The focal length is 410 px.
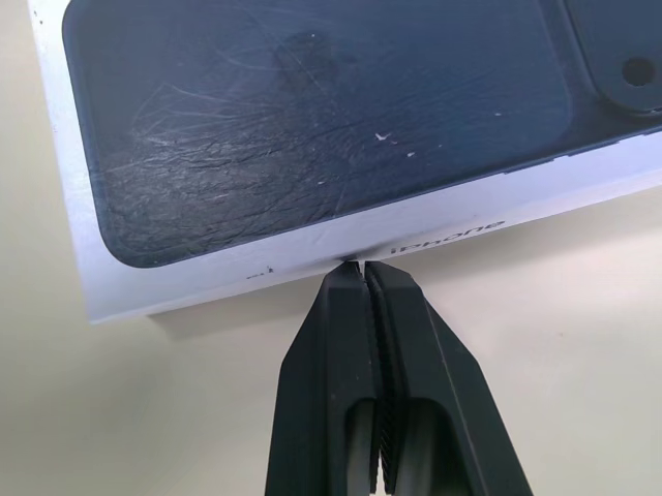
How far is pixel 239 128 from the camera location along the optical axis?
9.5cm

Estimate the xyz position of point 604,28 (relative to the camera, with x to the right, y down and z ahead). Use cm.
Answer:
(6.3, -4.9, 9.1)

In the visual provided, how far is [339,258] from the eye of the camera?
3.66 inches

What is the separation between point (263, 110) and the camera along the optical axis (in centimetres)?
9.4

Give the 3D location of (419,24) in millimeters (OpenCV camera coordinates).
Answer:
(21, -51, 92)

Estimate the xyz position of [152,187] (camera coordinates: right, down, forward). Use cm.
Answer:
(-4.1, -1.4, 9.7)

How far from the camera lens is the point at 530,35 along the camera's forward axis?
0.090 meters

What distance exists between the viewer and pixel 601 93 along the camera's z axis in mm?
89

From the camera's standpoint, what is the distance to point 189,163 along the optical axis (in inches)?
3.77

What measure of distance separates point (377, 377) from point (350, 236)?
1.39 inches

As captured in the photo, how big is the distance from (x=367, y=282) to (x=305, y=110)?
0.042 m

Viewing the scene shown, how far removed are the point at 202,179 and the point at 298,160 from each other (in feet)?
0.076

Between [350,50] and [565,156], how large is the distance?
0.173 ft

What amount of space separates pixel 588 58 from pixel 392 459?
0.308 ft

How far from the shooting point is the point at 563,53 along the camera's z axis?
0.296ft

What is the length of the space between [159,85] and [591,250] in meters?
0.123

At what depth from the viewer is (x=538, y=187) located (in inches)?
3.37

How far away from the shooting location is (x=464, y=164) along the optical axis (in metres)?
0.088
